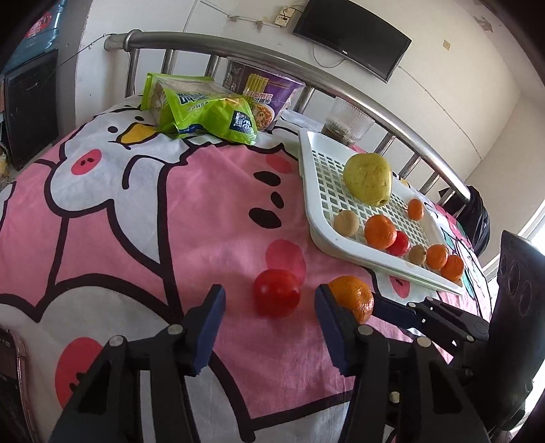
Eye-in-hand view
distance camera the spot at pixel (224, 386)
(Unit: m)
0.091 meters

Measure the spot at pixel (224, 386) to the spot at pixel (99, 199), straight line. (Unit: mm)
159 millimeters

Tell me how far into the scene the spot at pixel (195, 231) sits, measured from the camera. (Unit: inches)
5.8 inches

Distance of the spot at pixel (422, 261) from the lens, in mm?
210 millimeters

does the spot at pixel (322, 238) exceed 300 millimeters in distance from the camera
no

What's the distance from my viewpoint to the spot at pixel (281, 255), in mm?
167 millimeters

